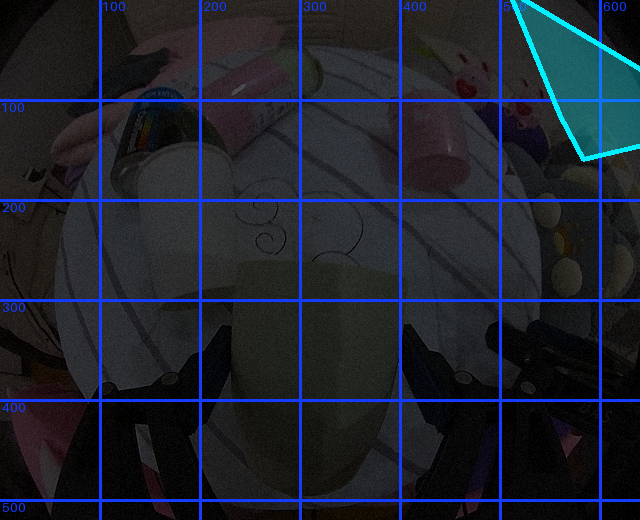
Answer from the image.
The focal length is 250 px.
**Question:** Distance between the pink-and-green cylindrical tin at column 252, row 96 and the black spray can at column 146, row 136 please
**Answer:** The pink-and-green cylindrical tin at column 252, row 96 and the black spray can at column 146, row 136 sit about 9 centimeters from each other.

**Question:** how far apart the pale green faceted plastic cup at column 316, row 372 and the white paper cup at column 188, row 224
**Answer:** Measured in 3D, the distance from the pale green faceted plastic cup at column 316, row 372 to the white paper cup at column 188, row 224 is 9 centimeters.

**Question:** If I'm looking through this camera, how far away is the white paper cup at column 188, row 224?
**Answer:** Relative to the camera, the white paper cup at column 188, row 224 sits at a depth of 11 centimeters.

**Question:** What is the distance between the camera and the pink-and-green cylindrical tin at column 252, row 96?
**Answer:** The distance from the camera to the pink-and-green cylindrical tin at column 252, row 96 is 16 centimeters.

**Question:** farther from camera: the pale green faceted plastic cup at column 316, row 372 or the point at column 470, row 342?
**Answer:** Of the two, the pale green faceted plastic cup at column 316, row 372 and the point at column 470, row 342, the farther is the point at column 470, row 342.

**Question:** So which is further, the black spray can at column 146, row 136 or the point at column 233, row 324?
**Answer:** Checking the black spray can at column 146, row 136 against the point at column 233, row 324, the farther from the camera turns out to be the black spray can at column 146, row 136.

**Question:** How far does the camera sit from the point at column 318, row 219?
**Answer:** In this image, the depth of the point at column 318, row 219 is roughly 17 centimeters.

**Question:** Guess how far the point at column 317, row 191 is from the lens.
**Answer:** In this image, the depth of the point at column 317, row 191 is roughly 18 centimeters.

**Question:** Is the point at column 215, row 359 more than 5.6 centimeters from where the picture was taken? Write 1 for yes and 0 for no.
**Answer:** 1

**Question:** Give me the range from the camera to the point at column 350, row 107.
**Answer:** The depth of the point at column 350, row 107 is 22 centimeters.

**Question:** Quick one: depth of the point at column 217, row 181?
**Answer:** The point at column 217, row 181 is at a depth of 13 centimeters.

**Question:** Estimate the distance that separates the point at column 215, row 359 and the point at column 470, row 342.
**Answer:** The distance separating the point at column 215, row 359 and the point at column 470, row 342 is roughly 16 centimeters.

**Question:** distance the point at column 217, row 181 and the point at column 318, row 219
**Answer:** The point at column 217, row 181 and the point at column 318, row 219 are 7 centimeters apart.

